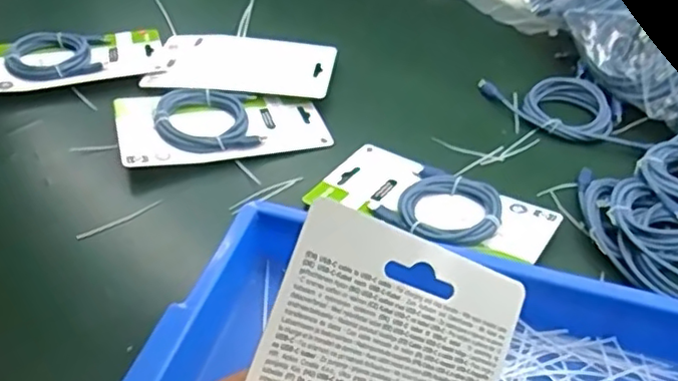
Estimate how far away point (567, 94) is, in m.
0.589
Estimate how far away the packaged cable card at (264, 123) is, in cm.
56.1
